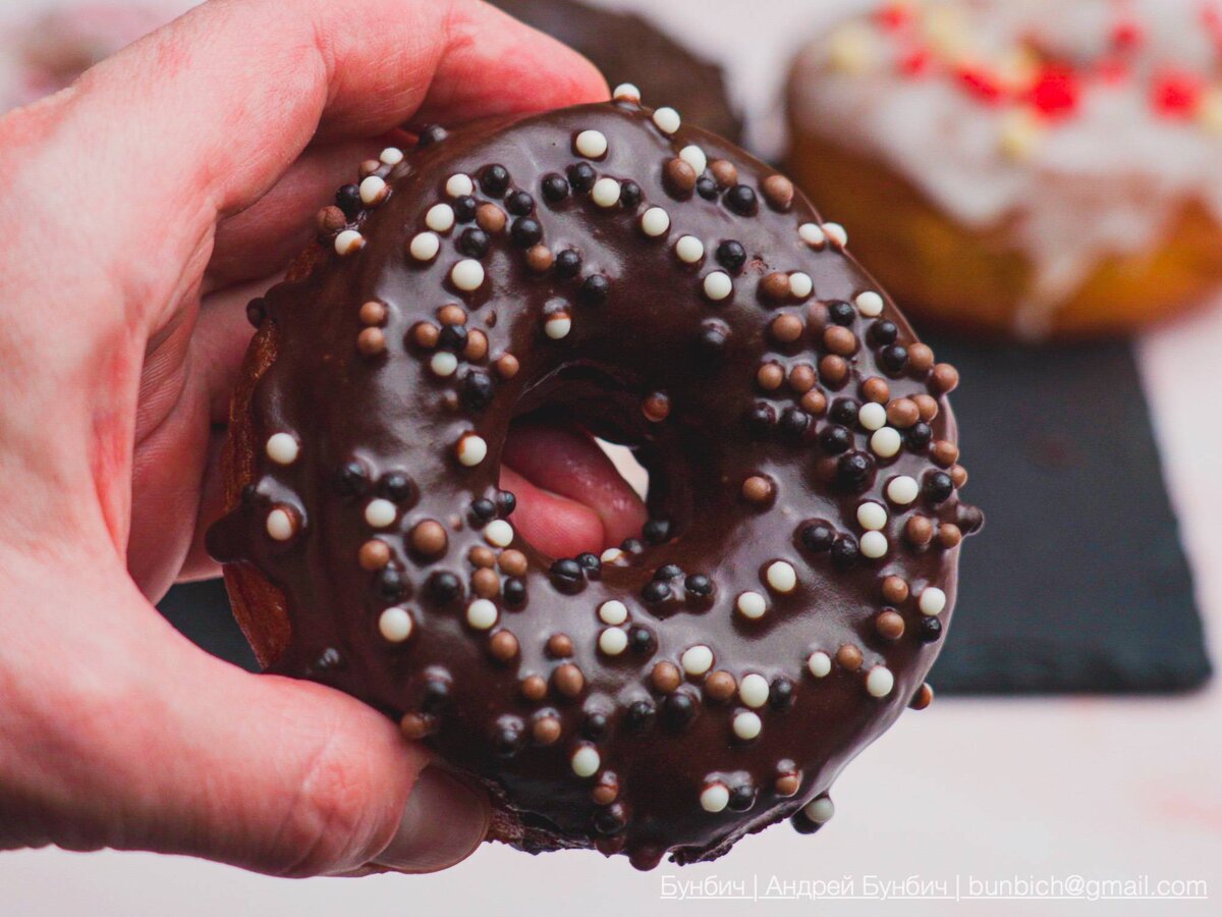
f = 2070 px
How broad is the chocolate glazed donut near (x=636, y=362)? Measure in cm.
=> 8.7
